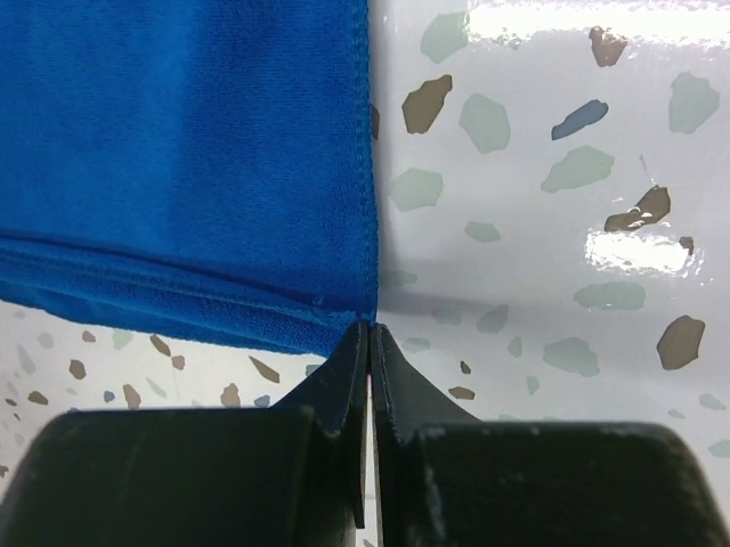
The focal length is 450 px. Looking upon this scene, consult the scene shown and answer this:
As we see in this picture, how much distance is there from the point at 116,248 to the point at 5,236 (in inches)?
2.75

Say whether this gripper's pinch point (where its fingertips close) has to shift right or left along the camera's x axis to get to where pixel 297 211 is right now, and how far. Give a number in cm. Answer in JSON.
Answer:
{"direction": "left", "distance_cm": 2.7}

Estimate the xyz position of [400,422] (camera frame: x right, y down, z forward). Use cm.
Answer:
(0.4, 2.3, 7.3)

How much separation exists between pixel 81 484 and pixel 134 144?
0.182 metres

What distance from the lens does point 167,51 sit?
0.527 feet

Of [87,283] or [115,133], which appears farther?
[87,283]

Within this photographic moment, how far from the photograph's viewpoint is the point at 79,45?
0.171 metres

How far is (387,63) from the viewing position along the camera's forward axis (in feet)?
0.465

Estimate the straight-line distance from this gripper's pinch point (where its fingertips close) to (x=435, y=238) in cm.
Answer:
4.1

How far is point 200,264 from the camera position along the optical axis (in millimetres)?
190

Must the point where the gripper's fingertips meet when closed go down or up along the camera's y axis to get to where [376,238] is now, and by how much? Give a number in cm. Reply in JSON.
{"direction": "up", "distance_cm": 3.3}

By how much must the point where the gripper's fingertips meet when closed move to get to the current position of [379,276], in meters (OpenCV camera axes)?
(0.003, -0.019, 0.023)

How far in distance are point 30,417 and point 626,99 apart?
38.2 cm

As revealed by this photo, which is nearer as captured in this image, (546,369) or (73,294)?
(546,369)

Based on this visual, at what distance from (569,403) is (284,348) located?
0.117 meters

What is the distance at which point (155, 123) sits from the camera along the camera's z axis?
0.173m

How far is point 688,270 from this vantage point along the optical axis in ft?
0.450

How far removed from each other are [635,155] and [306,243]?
0.113 metres

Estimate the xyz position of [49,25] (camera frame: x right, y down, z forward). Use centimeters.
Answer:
(-12.5, -9.8, 17.1)

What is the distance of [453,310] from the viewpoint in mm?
169

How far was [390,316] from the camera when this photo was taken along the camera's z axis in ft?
0.585

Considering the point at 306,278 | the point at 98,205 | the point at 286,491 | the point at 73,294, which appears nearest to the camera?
the point at 286,491

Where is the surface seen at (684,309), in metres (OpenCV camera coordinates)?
(0.099, 0.009, 0.142)

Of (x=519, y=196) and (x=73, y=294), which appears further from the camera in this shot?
(x=73, y=294)

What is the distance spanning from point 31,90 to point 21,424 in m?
0.243

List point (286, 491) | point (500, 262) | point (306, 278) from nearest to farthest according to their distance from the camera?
1. point (286, 491)
2. point (500, 262)
3. point (306, 278)

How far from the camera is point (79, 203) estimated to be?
0.200m
